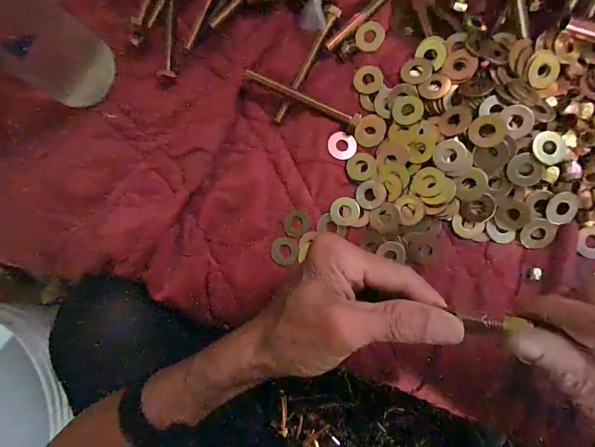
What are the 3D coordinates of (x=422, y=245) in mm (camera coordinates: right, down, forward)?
(103, 18, 267)

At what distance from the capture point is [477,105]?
9.84 inches

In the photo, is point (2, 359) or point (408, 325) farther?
point (2, 359)

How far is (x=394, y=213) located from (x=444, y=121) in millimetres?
83

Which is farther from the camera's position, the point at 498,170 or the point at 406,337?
the point at 498,170

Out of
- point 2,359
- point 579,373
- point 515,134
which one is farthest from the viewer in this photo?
point 2,359

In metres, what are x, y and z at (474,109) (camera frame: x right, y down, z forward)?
(0.136, -0.087, 0.250)

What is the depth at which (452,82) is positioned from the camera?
10.28 inches

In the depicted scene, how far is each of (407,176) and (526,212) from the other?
94mm

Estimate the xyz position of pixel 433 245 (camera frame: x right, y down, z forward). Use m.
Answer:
(0.112, 0.018, 0.268)

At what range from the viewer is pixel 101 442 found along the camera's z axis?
0.897 ft

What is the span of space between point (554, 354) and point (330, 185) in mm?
184

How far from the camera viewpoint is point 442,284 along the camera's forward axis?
0.267 metres

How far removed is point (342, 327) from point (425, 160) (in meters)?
0.158

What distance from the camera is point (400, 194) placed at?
0.266 meters

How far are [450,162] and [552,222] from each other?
89 millimetres

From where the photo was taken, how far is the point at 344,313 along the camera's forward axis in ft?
0.577

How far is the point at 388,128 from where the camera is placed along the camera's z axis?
275 millimetres

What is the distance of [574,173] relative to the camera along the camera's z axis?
0.783 ft

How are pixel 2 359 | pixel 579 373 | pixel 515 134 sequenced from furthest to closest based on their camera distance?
pixel 2 359 → pixel 515 134 → pixel 579 373

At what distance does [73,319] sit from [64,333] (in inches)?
0.50

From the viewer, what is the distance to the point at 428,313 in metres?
0.179

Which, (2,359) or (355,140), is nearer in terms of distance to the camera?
(355,140)
